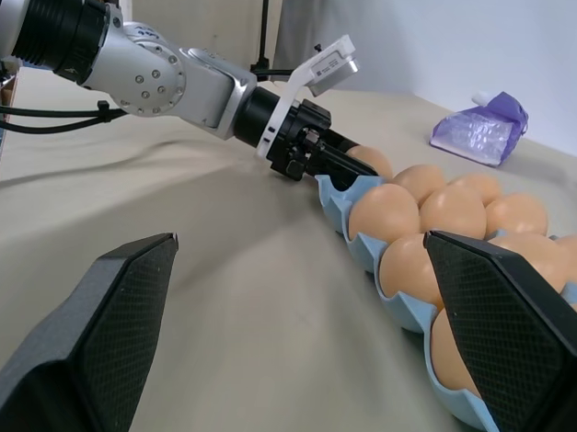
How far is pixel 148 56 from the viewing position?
0.248 m

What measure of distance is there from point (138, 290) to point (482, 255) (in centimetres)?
7.4

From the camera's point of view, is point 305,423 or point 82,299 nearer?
point 82,299

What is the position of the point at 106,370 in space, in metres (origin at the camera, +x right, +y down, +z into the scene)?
(-0.032, 0.027, 0.063)

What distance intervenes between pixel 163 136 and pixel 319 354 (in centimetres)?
29.2

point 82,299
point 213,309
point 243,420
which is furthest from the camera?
point 213,309

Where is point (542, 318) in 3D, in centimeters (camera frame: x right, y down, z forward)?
(4.3, 1.7, 6.1)

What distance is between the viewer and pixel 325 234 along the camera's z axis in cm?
26.6

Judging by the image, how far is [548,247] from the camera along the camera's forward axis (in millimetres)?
189

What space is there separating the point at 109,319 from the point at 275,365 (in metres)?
0.112

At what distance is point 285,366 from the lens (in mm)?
163

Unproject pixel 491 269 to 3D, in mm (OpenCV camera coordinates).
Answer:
(41, 11, 74)

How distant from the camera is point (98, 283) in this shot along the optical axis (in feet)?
0.225

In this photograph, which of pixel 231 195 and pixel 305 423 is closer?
pixel 305 423

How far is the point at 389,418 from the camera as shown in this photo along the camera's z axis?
0.488ft

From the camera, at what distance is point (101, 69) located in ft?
0.788

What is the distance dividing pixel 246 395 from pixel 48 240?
0.500ft

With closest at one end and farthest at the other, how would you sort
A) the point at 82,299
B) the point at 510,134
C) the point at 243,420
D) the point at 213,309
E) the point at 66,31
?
the point at 82,299 < the point at 243,420 < the point at 213,309 < the point at 66,31 < the point at 510,134

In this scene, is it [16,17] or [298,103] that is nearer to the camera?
[16,17]

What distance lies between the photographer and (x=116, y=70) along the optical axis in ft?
0.799

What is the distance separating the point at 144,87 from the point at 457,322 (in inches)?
9.91

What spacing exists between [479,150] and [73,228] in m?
0.498

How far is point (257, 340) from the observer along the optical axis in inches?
6.79
